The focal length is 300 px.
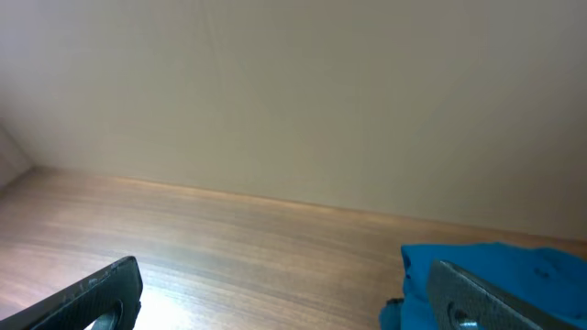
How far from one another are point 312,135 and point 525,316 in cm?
51.1

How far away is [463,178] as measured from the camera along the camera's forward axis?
52.3 centimetres

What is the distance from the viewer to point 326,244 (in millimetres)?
600

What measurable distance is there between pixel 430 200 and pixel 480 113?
201 millimetres

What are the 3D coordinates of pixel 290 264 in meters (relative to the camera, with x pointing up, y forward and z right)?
(-0.194, 0.574, -0.001)

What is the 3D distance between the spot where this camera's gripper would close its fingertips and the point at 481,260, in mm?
346

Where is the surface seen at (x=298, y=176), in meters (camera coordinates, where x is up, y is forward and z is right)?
(-0.027, 0.647, 0.017)

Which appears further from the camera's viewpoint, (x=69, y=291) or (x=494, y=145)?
(x=494, y=145)

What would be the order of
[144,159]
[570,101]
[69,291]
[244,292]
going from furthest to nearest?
[144,159] → [244,292] → [570,101] → [69,291]

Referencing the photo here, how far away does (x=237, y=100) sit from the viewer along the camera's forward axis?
0.565 meters

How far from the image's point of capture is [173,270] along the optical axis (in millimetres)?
598

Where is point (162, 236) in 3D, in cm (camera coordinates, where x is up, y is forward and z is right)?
(-16.5, 67.3, -29.0)

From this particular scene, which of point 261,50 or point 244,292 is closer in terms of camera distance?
point 261,50

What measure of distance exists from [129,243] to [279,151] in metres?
0.403

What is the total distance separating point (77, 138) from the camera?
0.817 meters

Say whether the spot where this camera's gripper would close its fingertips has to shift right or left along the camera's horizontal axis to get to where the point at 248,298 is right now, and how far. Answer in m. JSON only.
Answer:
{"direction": "left", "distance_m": 0.076}

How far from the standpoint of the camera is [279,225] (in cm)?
65.5

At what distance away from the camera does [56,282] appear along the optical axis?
61.1cm

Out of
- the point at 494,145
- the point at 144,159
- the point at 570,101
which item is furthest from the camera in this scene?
the point at 144,159

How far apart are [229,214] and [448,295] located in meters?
0.649

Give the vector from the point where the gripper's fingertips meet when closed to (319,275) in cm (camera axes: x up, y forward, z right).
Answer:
(-17.1, 45.4, 5.4)

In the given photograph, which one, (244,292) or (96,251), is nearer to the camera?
(244,292)

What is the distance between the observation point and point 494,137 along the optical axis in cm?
45.8

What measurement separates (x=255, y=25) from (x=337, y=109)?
19.0 cm

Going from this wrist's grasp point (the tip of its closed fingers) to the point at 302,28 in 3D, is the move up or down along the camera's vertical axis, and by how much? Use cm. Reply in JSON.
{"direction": "up", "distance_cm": 23.7}

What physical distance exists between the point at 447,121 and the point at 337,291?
0.338 meters

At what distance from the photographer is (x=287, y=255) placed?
1.942 feet
